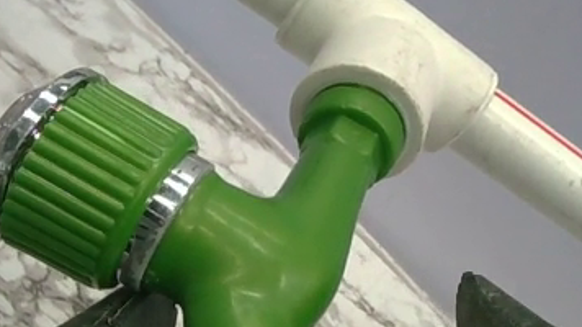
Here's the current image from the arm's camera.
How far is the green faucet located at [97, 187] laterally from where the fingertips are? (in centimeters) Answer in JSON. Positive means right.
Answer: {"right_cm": -3.7}
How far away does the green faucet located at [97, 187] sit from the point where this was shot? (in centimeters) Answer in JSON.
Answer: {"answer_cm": 11.3}
